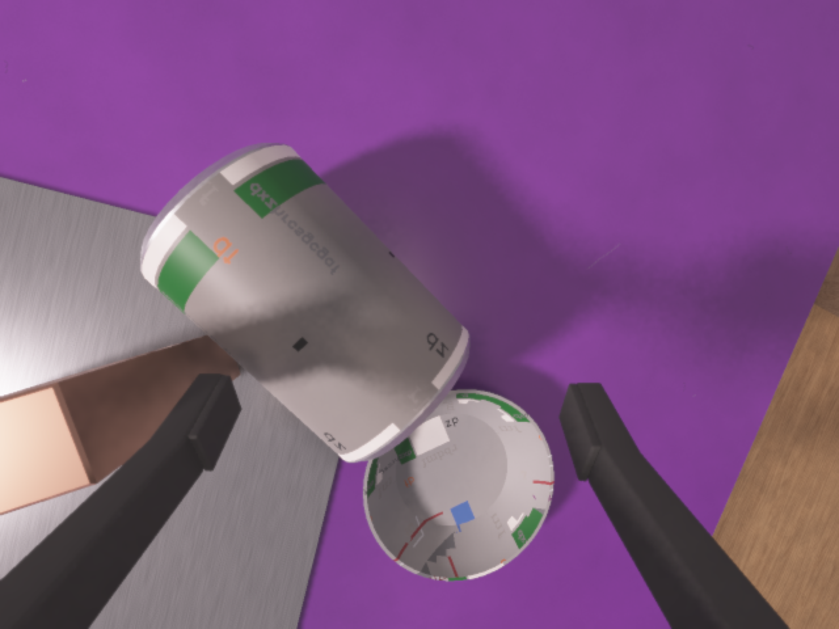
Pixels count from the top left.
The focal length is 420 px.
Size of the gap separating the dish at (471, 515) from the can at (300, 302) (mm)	7
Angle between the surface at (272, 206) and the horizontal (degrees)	24
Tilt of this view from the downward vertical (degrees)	10
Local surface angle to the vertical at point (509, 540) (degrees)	37
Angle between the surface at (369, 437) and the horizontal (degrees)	28
